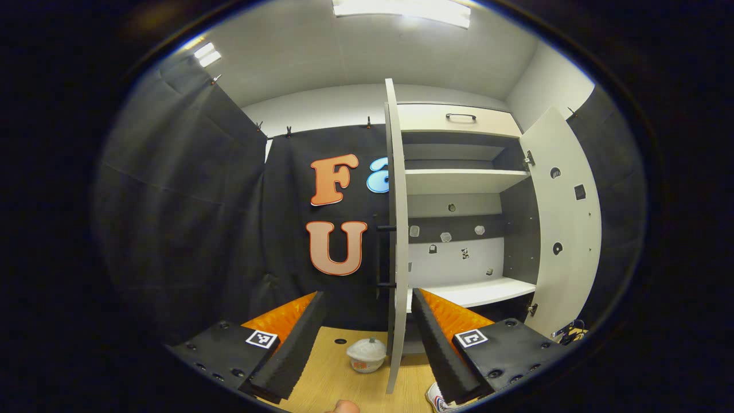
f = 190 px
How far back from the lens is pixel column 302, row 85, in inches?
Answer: Approximately 67.8 inches
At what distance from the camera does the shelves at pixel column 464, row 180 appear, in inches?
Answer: Approximately 22.0 inches
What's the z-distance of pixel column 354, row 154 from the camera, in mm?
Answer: Approximately 967 millimetres
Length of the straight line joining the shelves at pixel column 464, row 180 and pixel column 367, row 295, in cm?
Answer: Approximately 74.1 centimetres
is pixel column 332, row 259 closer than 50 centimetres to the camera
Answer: No
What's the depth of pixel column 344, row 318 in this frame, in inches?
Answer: Approximately 32.5 inches
